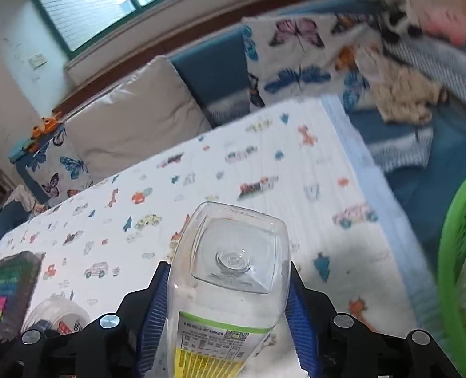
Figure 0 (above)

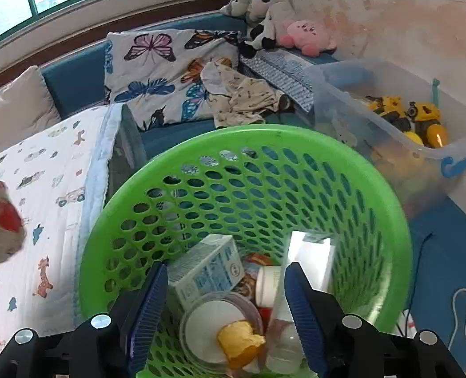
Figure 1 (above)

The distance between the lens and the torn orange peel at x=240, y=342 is 0.249 m.
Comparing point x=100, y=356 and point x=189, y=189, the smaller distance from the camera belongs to point x=100, y=356.
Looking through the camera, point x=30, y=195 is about 0.327 m away.
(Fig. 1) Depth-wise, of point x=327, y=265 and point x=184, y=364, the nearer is point x=184, y=364.
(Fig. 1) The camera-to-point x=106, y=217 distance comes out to 0.240 m.
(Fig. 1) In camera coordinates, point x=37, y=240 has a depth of 0.262 m.
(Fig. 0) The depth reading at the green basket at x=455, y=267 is 0.165 m.
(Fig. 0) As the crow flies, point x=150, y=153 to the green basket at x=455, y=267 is 1.074 m.
